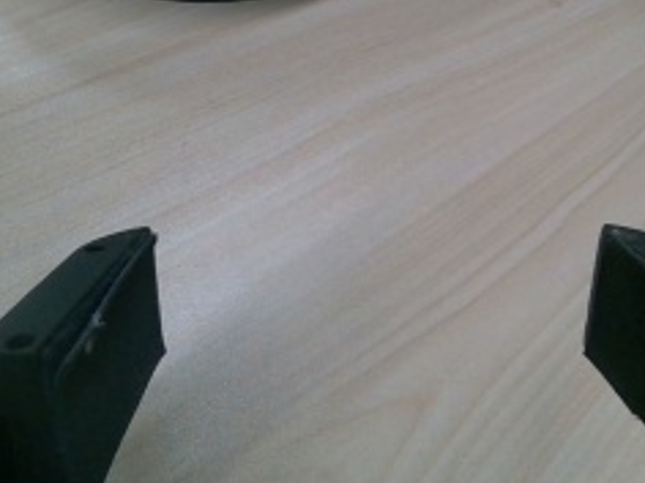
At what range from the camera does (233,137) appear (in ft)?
0.545

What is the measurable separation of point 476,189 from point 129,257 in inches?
4.87

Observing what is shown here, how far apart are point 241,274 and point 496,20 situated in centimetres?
14.9

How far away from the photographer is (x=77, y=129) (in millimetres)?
154

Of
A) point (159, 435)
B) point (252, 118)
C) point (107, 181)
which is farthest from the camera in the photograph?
point (252, 118)

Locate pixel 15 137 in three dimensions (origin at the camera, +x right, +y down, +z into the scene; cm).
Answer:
(-7.7, -2.6, 14.7)

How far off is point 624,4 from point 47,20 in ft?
0.767

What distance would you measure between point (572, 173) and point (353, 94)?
0.078 metres

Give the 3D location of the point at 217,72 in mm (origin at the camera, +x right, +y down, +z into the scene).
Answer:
(-31, -51, 175)

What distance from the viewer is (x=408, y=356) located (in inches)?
5.93

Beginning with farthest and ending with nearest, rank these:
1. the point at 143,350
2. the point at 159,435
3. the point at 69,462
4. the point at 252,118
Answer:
1. the point at 252,118
2. the point at 159,435
3. the point at 143,350
4. the point at 69,462

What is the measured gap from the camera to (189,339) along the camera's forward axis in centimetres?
13.7

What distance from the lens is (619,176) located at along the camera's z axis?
20.4cm

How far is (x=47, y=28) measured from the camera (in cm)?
16.5

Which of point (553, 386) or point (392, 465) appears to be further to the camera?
point (553, 386)

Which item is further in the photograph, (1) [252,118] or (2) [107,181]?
(1) [252,118]

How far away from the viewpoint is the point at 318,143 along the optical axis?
0.570 feet

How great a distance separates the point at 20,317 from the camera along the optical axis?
70 mm

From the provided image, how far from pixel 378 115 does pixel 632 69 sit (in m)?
0.121

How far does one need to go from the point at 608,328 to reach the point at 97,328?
76mm

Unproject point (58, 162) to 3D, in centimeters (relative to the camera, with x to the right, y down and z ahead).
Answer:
(-6.6, -2.0, 14.8)

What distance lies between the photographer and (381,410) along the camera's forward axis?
0.142 meters

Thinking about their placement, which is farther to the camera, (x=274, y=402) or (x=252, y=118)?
(x=252, y=118)
